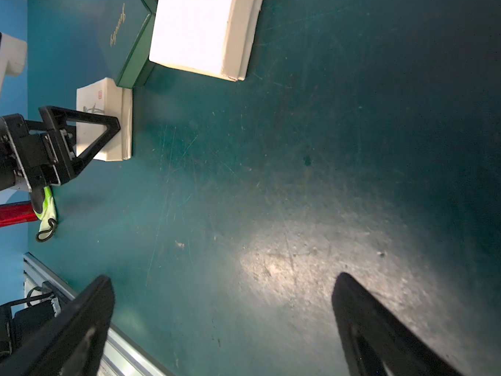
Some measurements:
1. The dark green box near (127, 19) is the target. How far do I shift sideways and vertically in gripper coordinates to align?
left: 9.0 cm / up: 9.1 cm
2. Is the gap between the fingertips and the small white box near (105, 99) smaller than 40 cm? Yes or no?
yes
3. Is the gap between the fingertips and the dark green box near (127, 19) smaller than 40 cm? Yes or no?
yes
